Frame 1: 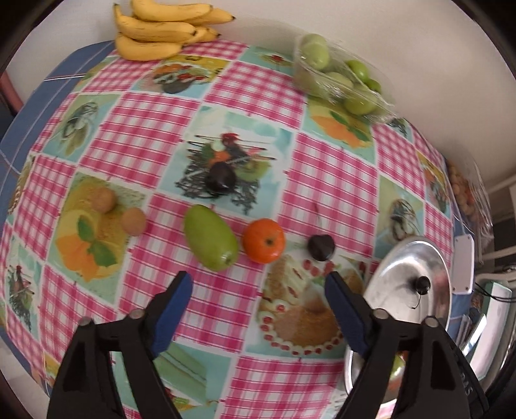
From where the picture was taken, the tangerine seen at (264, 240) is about 15.4 centimetres away.
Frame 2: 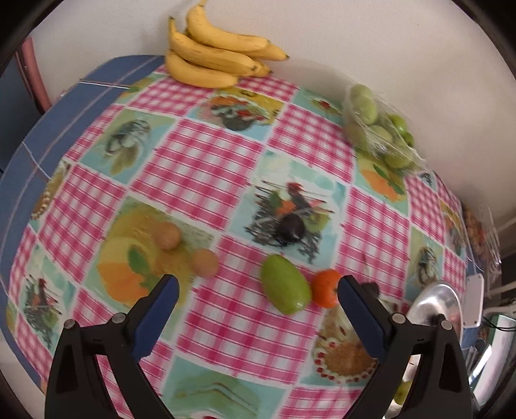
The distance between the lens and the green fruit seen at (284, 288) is 15.3 centimetres.
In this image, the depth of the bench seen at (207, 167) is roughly 21.6 centimetres.
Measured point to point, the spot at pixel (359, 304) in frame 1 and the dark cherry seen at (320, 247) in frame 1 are 10.6 centimetres apart.
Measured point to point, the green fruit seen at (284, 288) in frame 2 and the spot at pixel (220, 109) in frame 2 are 25.3 centimetres apart.
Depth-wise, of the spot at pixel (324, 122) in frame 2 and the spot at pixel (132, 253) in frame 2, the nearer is the spot at pixel (132, 253) in frame 2.
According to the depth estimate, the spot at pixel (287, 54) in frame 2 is 27.2 centimetres from the camera.
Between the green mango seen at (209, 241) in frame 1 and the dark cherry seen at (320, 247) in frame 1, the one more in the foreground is the green mango.
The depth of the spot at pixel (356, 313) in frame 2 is 8.1 centimetres.
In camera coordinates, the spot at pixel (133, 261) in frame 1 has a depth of 15.6 centimetres.
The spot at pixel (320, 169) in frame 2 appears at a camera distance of 24.2 centimetres.
